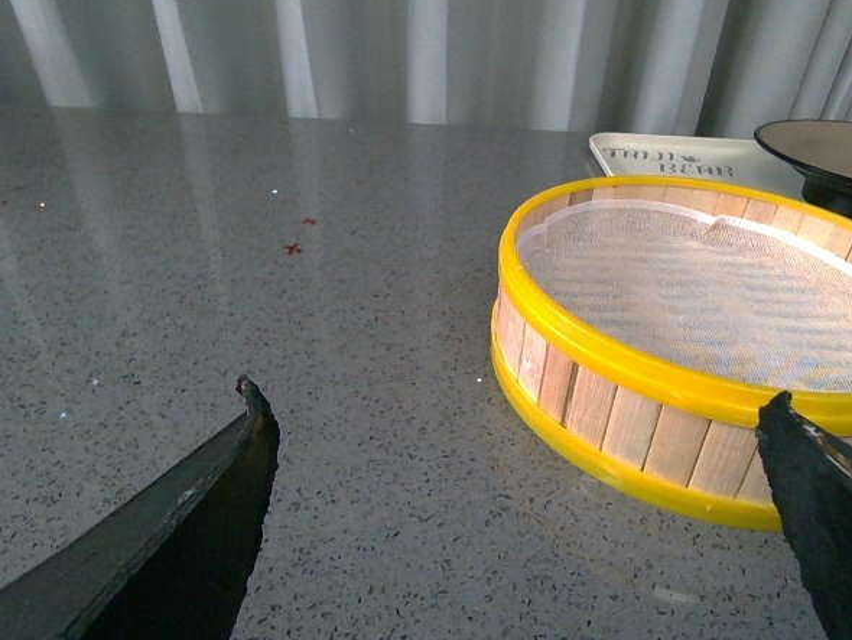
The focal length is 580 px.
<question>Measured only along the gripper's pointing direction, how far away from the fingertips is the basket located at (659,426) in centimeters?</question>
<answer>That'd be 8.7 cm.</answer>
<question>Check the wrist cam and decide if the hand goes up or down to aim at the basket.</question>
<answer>Go down.</answer>
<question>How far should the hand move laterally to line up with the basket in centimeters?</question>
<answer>Around 6.6 cm to the right.</answer>
